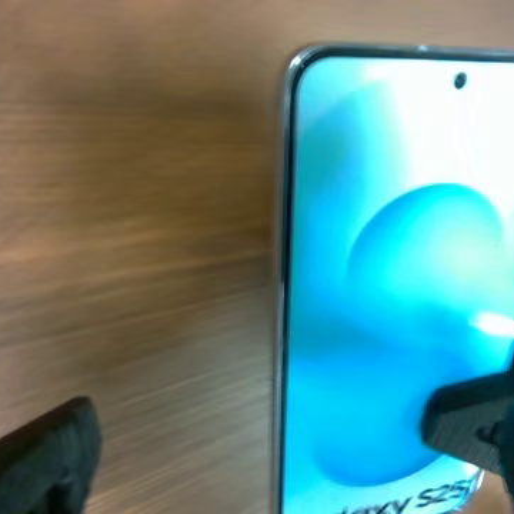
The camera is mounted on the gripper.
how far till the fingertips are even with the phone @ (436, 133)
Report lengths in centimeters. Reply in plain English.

Along the tool axis, the phone @ (436, 133) sits beyond the tool tip by 2.1 centimeters.

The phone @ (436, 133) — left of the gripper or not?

No.

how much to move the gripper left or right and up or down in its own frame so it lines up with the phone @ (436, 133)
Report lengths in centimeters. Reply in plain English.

The sideways and vertical offset from the gripper's axis to the phone @ (436, 133) is 2.6 centimeters to the right and 5.4 centimeters up.

